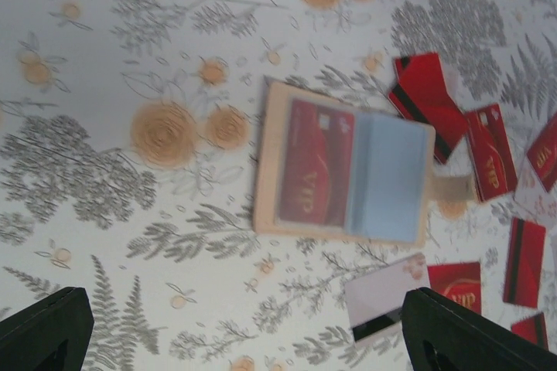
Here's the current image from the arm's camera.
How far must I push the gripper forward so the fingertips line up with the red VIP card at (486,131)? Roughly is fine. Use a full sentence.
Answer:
Depth-wise, along the approach, the red VIP card at (486,131) lies in front of the fingers by 242 mm.
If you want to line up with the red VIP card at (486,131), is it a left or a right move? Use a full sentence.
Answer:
In the photo, the red VIP card at (486,131) is found to the right of the gripper.
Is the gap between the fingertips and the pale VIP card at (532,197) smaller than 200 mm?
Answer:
no
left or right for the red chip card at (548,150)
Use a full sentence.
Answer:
Horizontally, the red chip card at (548,150) is offset from the gripper to the right.
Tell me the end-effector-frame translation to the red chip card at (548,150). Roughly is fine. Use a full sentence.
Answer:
Using the gripper's own axes, the move from the fingertips to the red chip card at (548,150) is 323 mm right, 45 mm down and 270 mm forward.
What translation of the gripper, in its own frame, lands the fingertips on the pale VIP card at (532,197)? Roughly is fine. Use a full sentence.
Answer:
In the gripper frame, the offset from the fingertips to the pale VIP card at (532,197) is 295 mm right, 85 mm down and 236 mm forward.
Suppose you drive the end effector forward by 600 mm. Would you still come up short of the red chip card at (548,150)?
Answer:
no
